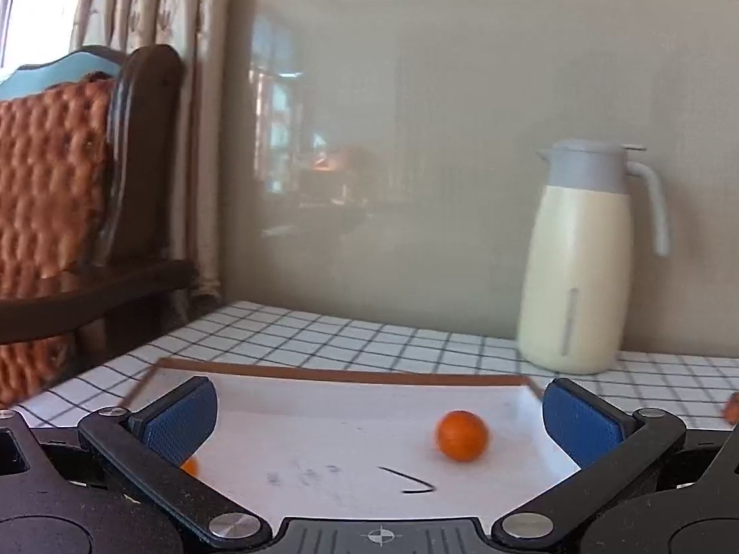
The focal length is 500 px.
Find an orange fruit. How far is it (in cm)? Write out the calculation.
Pixel: (461, 434)
Edges: (444, 453), (480, 417)
Size in pixels = √((480 − 444)² + (453 − 417)²) = 51 px
Real size ≈ 3.8 cm
Depth = focal length × real size ÷ size in pixels = 500 × 3.8 ÷ 51 = 37.3 cm
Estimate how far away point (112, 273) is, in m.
0.579
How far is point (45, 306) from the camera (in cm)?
44.9
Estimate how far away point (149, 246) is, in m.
0.704
